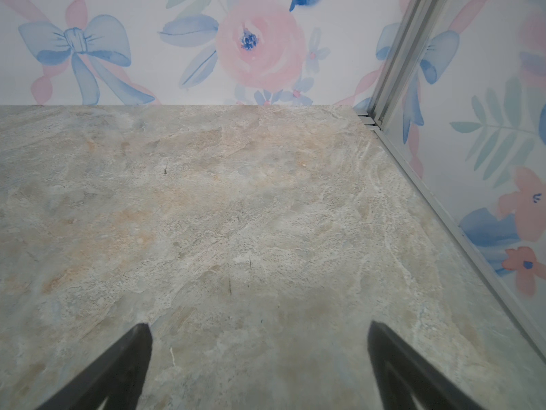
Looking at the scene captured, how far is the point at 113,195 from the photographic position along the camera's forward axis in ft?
0.803

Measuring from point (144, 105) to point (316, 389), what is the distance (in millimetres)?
423

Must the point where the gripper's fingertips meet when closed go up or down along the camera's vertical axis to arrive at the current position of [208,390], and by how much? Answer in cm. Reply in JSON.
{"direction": "down", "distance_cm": 6.5}

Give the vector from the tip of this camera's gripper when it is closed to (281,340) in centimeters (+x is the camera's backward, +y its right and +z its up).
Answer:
(-8.0, 1.0, -4.6)

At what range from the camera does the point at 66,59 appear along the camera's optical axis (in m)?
0.331

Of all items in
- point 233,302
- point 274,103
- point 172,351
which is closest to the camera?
point 172,351

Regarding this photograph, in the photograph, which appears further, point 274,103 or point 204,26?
point 274,103

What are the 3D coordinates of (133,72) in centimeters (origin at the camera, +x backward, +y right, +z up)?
(-35.8, -22.5, 19.8)

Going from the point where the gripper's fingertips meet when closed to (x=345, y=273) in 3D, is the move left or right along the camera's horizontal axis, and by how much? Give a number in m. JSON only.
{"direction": "right", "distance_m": 0.071}

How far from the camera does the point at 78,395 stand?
0.193ft

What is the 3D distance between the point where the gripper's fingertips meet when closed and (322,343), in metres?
0.104

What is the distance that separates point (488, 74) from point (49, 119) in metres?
0.574

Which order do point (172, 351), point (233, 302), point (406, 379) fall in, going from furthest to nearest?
point (233, 302), point (172, 351), point (406, 379)

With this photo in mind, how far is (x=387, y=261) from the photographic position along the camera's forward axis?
23.2cm

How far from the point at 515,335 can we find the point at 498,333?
0.015 metres

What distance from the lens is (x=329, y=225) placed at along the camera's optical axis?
252 mm

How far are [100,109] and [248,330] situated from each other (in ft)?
1.260

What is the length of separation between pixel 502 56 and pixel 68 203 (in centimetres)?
48.3

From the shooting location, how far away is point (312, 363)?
0.553 ft

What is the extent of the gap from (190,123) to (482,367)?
406 millimetres

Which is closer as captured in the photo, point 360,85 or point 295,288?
point 295,288

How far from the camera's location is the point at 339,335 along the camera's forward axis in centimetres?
18.3

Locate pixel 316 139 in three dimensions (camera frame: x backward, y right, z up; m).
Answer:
(-0.359, 0.065, 0.095)

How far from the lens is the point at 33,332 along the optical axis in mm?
158

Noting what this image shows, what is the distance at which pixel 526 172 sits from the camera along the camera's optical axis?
241mm

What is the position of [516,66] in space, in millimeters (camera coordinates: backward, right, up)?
(-245, 247, 131)

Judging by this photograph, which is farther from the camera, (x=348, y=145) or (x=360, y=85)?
(x=360, y=85)
